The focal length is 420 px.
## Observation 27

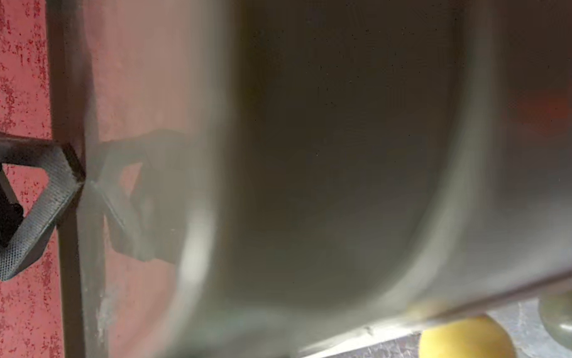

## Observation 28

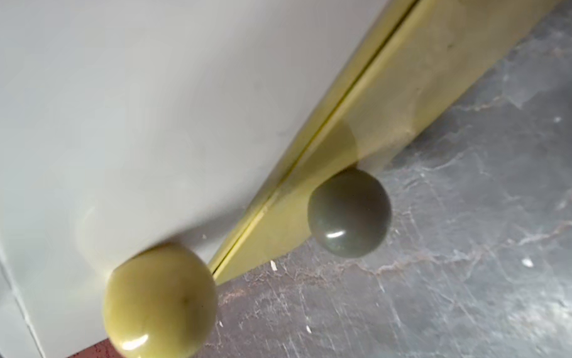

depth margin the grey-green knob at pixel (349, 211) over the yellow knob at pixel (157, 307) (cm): 3.7
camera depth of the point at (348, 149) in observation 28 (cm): 12.3
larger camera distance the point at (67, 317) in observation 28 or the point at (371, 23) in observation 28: point at (67, 317) in observation 28
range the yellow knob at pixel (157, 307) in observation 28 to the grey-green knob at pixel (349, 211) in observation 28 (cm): 6.5
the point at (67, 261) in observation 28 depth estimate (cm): 9.5
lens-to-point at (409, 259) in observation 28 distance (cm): 18.4
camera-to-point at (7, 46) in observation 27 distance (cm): 64.6
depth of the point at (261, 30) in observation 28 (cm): 5.8
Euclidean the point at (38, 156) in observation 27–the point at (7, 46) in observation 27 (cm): 60.0
